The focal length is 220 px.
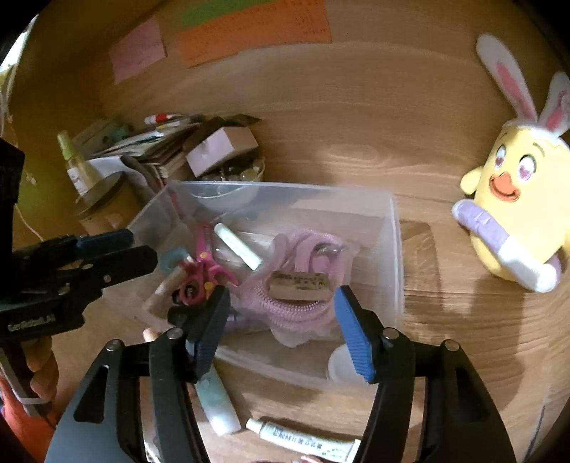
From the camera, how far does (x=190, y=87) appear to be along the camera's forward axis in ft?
0.82

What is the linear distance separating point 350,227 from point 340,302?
12.1 cm

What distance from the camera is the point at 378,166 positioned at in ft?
0.87

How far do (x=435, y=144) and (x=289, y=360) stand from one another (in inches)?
11.58

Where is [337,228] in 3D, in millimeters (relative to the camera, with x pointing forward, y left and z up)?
(219, -58, 9)

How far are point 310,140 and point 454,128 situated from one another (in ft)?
0.64

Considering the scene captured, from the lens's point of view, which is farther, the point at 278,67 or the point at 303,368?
the point at 278,67

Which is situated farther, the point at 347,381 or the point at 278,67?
the point at 278,67

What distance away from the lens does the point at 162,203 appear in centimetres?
23.6

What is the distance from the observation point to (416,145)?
8.81 inches

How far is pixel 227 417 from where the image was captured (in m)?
0.12

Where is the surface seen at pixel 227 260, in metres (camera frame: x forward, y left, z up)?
(0.247, 0.061, -0.026)

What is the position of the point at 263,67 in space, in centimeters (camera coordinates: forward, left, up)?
(21.2, 2.1, 21.0)

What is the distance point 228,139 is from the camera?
0.23 meters

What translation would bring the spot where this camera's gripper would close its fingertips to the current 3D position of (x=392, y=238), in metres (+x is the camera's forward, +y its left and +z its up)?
(0.017, -0.080, 0.036)

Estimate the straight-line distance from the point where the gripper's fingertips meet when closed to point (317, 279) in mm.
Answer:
28

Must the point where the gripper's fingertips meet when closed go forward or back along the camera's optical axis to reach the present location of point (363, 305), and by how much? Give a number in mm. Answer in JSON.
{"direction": "forward", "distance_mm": 54}

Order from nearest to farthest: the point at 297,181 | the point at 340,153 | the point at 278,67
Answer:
1. the point at 278,67
2. the point at 340,153
3. the point at 297,181

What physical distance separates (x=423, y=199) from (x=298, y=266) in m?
0.23

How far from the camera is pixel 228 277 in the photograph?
0.22 meters

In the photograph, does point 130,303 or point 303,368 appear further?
point 130,303

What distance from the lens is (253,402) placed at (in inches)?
5.44

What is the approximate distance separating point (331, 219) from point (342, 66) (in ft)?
0.59

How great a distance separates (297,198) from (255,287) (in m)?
0.10

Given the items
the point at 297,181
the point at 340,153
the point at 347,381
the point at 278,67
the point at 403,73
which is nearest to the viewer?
the point at 347,381

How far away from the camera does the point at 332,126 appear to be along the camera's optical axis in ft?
0.81

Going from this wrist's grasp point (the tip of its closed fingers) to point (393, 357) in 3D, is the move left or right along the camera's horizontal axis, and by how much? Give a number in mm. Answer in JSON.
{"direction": "right", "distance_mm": 38}
